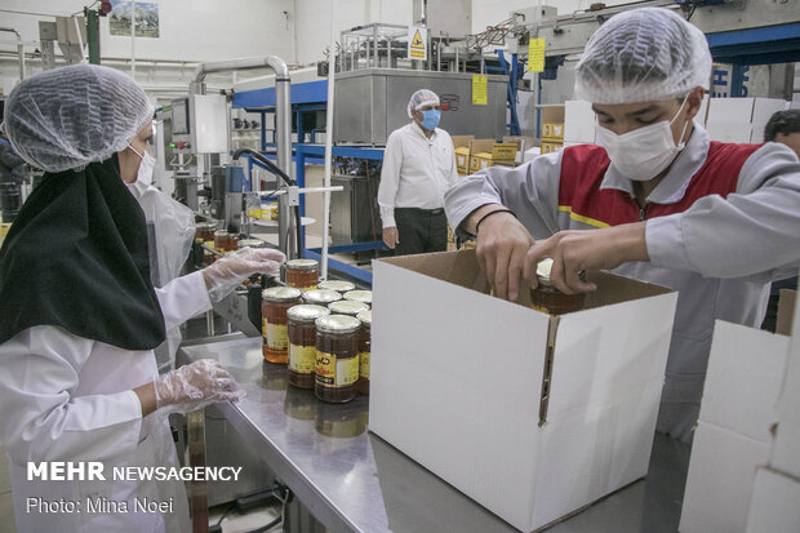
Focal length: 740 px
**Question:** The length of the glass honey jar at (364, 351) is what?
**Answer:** The estimate for the length of the glass honey jar at (364, 351) is 0.5 ft.

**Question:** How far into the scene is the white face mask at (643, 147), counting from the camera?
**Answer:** The white face mask at (643, 147) sits 4.2 ft from the camera.

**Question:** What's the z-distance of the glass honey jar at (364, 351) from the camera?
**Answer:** In this image, the depth of the glass honey jar at (364, 351) is roughly 4.6 ft.

